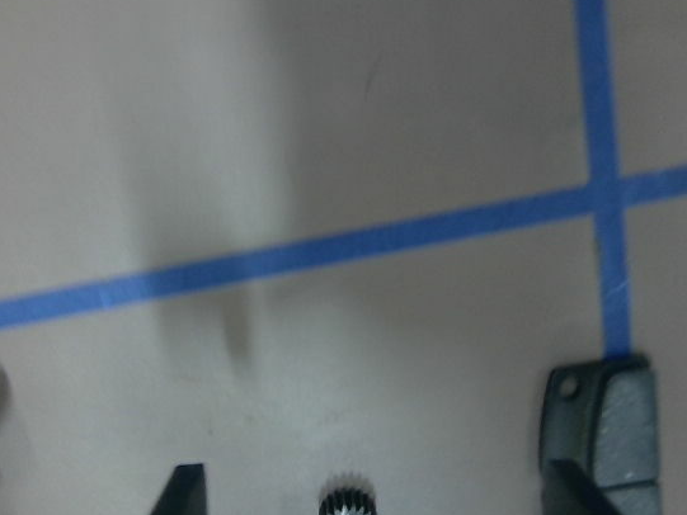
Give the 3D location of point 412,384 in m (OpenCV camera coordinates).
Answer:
(0.024, 0.045, 0.208)

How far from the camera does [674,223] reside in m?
0.20

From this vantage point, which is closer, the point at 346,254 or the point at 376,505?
the point at 346,254

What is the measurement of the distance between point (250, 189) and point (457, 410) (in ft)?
0.35

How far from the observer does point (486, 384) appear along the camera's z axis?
0.21m

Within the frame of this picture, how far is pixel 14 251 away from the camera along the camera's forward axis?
7.51 inches

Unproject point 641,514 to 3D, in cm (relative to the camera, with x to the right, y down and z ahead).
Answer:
(10.7, 9.3, 21.3)

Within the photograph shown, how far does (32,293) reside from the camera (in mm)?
194

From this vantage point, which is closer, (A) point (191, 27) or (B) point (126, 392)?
(A) point (191, 27)

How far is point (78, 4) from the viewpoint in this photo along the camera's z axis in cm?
17.6

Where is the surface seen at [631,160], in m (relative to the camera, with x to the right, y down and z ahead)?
(0.094, -0.032, 0.195)

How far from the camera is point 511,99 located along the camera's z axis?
0.619 ft

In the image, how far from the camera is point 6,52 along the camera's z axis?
177mm

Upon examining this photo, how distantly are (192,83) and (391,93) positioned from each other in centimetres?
6.2

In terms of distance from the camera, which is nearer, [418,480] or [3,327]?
[3,327]

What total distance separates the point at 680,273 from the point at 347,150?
0.400 ft

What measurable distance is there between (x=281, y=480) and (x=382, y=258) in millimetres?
91

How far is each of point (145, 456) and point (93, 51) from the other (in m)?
0.14

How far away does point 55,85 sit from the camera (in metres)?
0.18

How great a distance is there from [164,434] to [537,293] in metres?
0.14

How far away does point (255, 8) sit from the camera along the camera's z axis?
178 millimetres
